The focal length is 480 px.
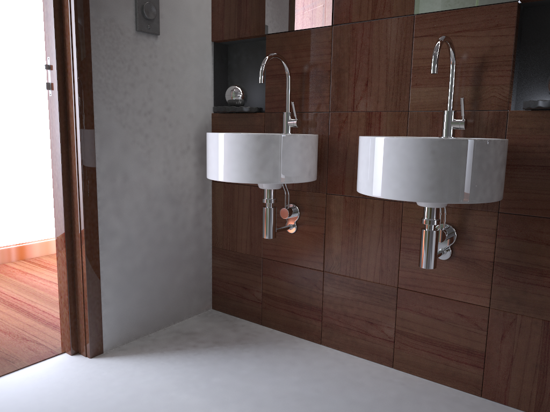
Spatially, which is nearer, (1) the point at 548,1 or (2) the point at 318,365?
(1) the point at 548,1

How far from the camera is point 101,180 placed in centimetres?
178

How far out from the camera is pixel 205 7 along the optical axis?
211 centimetres

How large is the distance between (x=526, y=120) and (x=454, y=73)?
26 cm

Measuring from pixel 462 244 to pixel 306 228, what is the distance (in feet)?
2.03

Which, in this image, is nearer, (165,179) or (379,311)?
(379,311)

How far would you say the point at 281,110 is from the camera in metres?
1.97

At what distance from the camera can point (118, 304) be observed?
191 centimetres

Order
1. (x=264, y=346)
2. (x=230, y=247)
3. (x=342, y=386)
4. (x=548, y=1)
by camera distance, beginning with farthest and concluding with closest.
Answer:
(x=230, y=247) > (x=264, y=346) > (x=342, y=386) > (x=548, y=1)

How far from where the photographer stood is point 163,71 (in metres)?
1.96

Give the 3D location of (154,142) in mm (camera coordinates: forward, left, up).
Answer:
(1962, 497, 262)

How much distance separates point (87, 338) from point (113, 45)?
3.64 ft

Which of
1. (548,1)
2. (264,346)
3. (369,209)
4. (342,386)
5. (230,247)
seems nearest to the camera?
(548,1)

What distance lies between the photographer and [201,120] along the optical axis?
2161 mm

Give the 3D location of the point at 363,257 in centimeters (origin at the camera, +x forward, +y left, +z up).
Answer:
(182, -34, -20)

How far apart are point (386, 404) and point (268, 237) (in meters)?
0.72

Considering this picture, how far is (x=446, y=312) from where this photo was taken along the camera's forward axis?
5.40 ft

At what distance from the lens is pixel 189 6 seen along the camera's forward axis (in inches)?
80.0

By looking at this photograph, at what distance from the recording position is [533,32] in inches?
58.9

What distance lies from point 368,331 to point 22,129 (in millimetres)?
2538

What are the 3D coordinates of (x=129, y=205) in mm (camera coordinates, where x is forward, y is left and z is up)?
(1898, 579, 3)

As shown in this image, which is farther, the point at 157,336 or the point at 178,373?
the point at 157,336

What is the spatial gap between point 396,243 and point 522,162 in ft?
1.64
